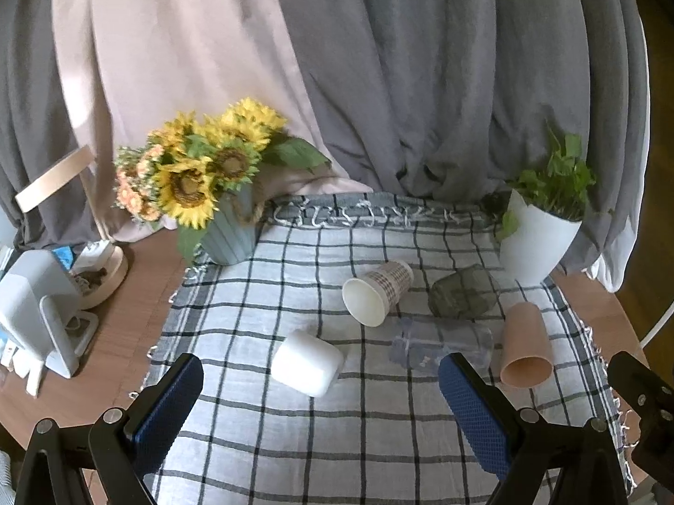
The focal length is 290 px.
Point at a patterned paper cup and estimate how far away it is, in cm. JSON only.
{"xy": [378, 291], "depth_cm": 35.9}
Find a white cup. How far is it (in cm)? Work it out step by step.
Pixel: (308, 363)
Opposite edges: (277, 349), (334, 378)
Size in pixels = √((334 - 277)² + (378 - 349)²) = 64 px
True size ≈ 6.9 cm
Distance from the camera = focal length · true size / size in pixels = 290 · 6.9 / 64 = 31.3 cm
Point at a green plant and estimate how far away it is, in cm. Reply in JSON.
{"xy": [537, 242], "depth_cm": 36.2}
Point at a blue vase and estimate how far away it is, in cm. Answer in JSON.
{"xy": [226, 232], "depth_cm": 45.2}
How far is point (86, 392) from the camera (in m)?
0.324
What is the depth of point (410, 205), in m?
0.555
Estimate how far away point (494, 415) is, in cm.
6.5
